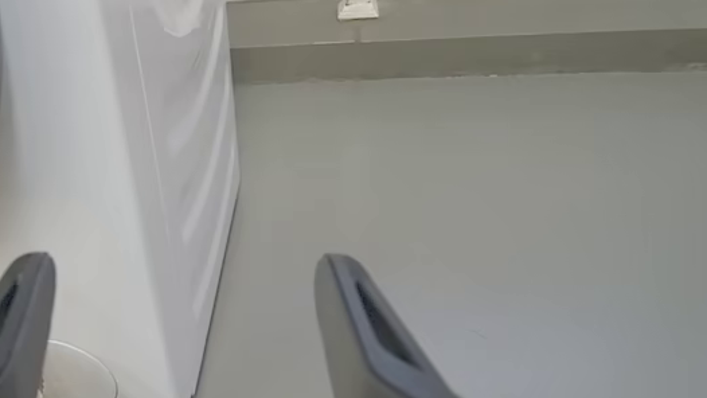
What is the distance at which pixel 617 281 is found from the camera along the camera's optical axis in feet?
2.732

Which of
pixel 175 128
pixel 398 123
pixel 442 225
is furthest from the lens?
pixel 398 123

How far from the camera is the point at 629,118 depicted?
1.137 meters

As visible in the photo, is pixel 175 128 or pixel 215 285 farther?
pixel 215 285

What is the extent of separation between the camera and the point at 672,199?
96.3 cm

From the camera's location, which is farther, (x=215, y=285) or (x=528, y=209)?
(x=528, y=209)

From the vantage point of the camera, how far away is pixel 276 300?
0.779 m

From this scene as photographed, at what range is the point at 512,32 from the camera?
4.089 ft

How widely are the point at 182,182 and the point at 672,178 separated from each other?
2.291ft

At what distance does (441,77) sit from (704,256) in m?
0.545

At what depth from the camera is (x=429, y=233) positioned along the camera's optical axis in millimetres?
896

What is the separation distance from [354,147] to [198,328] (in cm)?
50.0

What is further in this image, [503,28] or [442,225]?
[503,28]

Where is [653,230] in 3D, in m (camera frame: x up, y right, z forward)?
(-0.039, 0.345, 0.910)

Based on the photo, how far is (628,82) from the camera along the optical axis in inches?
49.12

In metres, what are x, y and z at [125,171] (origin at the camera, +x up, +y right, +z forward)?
(0.019, -0.151, 0.425)

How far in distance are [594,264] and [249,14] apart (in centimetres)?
83.3

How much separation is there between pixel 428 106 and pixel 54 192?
0.828m

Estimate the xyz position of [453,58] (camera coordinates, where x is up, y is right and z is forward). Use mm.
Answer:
(245, 164, 1257)

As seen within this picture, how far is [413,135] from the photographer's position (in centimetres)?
110.4

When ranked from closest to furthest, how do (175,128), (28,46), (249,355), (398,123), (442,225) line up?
1. (28,46)
2. (175,128)
3. (249,355)
4. (442,225)
5. (398,123)

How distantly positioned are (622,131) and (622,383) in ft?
1.648

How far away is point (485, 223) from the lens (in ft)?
3.012
